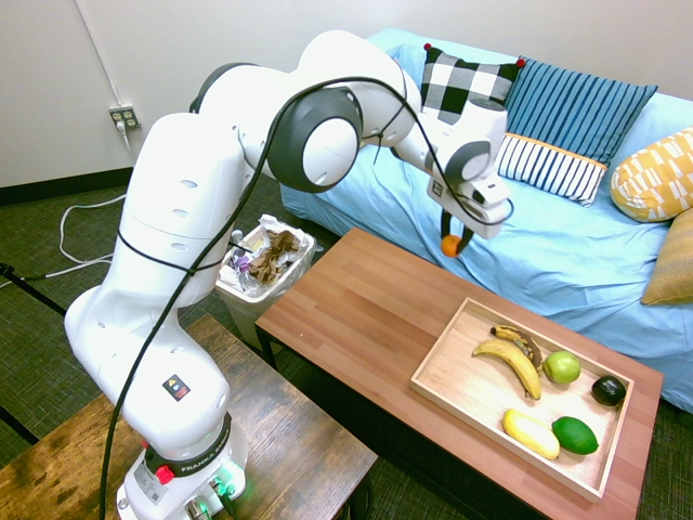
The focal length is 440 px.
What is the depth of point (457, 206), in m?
0.951
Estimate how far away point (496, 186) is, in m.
0.870
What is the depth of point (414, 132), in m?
0.591
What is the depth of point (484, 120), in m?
0.778
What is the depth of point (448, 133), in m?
0.779
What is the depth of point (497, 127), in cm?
79.4
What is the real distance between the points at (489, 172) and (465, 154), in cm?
13.5
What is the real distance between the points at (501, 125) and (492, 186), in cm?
12.2
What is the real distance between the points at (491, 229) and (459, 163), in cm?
19.5
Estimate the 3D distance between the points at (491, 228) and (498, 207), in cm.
4.4
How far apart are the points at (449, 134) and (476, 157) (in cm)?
6.3
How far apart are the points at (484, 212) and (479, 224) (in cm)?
3.6
